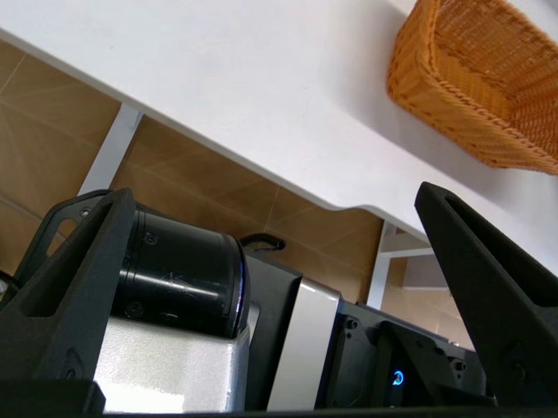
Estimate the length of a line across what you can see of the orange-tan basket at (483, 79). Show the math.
Physical span ~ 18.0 cm
Edge pixels: (459, 145), (539, 29)
Span in pixels = sqrt((539 - 459)**2 + (145 - 29)**2) = 141 px
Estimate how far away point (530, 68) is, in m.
0.53
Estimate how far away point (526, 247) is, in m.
0.55
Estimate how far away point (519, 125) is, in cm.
55.0
